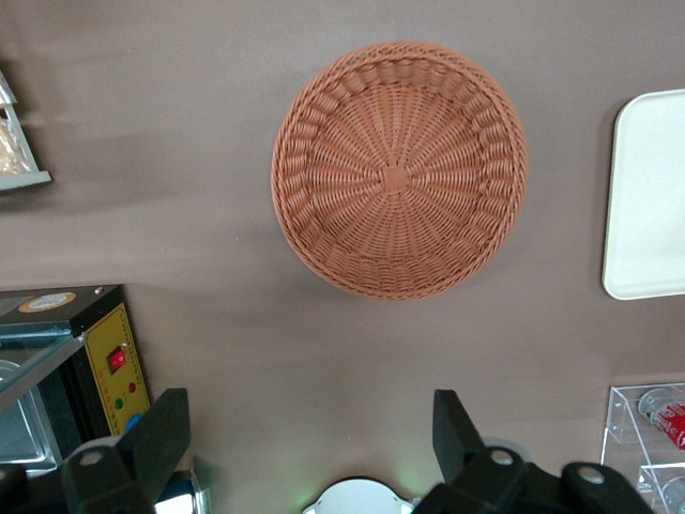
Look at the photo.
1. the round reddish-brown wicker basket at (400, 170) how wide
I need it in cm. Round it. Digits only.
29
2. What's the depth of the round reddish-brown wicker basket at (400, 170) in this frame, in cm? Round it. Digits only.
51
